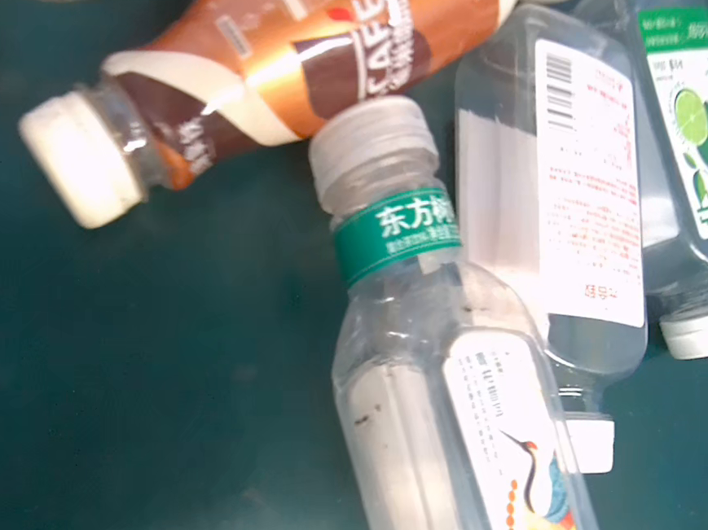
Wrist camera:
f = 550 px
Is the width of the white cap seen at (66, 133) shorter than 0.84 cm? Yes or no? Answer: No.
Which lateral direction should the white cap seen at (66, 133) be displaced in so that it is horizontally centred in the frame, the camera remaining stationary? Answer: Right.
